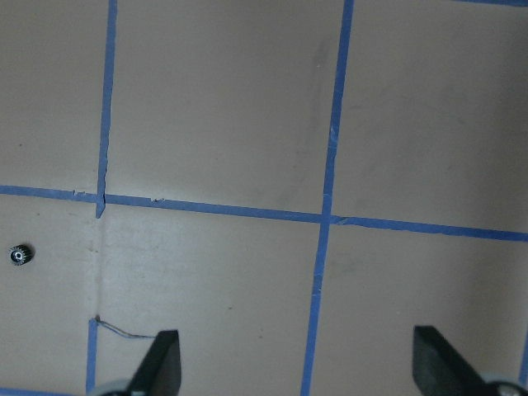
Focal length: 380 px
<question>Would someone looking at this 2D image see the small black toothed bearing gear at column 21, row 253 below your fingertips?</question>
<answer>no</answer>
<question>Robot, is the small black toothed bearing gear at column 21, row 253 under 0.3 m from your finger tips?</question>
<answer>no</answer>
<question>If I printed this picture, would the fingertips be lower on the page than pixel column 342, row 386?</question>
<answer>no</answer>
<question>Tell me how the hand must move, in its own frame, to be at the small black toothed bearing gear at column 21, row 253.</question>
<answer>0.281 m left, 0.026 m down, 0.256 m forward</answer>
